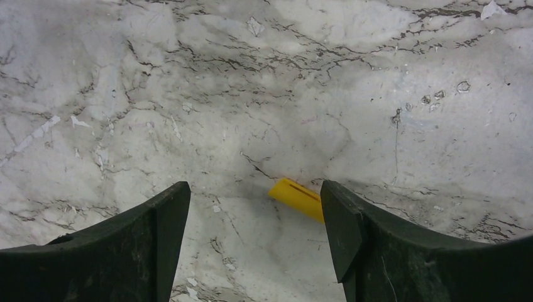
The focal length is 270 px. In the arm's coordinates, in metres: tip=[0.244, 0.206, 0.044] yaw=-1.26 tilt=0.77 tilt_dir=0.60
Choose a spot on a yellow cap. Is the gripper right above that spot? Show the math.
Yellow cap: at (296, 198)
Going straight down, the gripper lands at: (270, 174)
Error right in the image ≈ 0.018 m
Error up in the image ≈ -0.014 m
Image right, in the arm's axes = (cos(yaw), sin(yaw)) = (cos(-1.26), sin(-1.26)) = (0.306, -0.952)
Image up, in the arm's axes = (-sin(yaw), cos(yaw)) = (0.952, 0.306)
Move = error right × image right + error up × image up = 0.018 × (0.306, -0.952) + (-0.014) × (0.952, 0.306) = (-0.008, -0.021) m
Target = tip + move = (0.244, 0.206) + (-0.008, -0.021) = (0.236, 0.185) m
Distance to move = √((-0.008)² + (-0.021)²) = 0.022 m
Lined up (within 0.02 m)? 0.022 ≥ 0.02, so no
